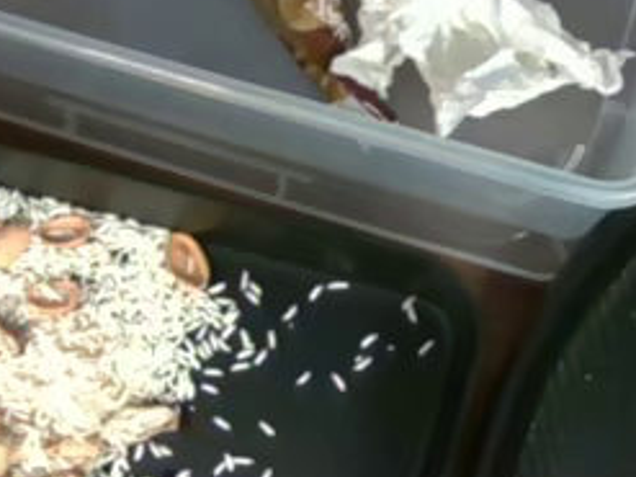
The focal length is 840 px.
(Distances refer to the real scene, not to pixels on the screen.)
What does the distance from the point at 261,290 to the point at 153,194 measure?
52 mm

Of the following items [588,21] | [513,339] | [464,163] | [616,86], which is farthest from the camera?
[588,21]

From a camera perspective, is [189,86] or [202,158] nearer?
[189,86]

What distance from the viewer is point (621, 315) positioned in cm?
28.2

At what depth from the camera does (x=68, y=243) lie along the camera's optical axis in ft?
1.068

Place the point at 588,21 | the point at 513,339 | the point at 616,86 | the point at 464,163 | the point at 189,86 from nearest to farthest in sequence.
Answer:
1. the point at 464,163
2. the point at 189,86
3. the point at 616,86
4. the point at 513,339
5. the point at 588,21

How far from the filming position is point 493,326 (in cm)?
29.1

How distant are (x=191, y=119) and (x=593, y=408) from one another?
17.2cm

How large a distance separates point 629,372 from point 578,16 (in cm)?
13.4

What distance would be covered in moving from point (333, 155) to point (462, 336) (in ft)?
0.251

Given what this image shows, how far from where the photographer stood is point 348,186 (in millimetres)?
306

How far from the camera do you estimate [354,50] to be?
0.288 metres

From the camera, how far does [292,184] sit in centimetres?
31.3

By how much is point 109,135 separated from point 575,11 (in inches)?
7.12

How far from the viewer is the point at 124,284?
0.318m

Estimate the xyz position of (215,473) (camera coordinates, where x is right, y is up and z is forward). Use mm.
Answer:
(-36, -83, 297)

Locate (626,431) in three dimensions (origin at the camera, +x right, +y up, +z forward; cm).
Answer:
(10.6, -6.6, 27.3)

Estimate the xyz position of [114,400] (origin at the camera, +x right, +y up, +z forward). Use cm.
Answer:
(-7.1, -5.8, 30.8)

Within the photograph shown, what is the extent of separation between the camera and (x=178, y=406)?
30.5 centimetres

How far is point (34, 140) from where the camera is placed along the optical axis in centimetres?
33.7

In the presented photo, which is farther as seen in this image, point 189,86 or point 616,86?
point 616,86

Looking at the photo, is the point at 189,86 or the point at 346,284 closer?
the point at 189,86

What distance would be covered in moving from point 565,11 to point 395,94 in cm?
7.4
